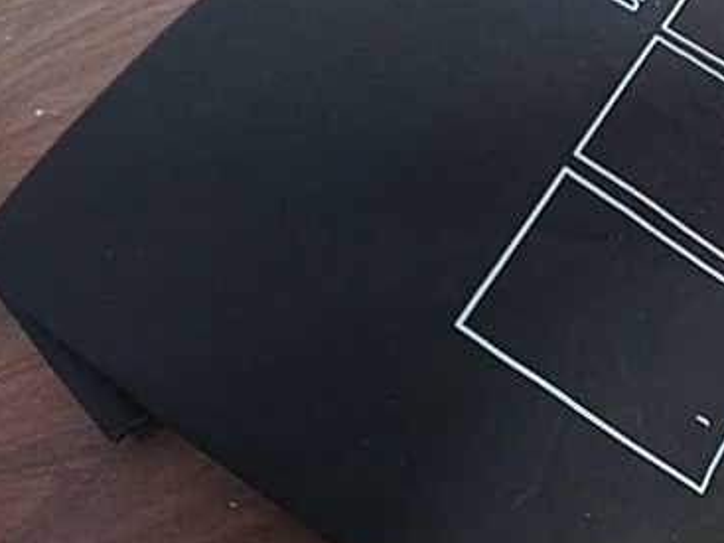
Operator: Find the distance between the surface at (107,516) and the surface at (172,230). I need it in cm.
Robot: Just about 9.3 centimetres.
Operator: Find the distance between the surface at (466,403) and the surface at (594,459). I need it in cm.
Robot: Just about 4.3 centimetres.
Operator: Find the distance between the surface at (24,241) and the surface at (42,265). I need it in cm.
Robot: Just about 1.2 centimetres.
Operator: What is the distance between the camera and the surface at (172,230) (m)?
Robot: Somewhere near 0.207 metres.
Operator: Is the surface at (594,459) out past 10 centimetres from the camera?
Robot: Yes.
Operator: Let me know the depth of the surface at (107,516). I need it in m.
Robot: It's 0.193 metres away.
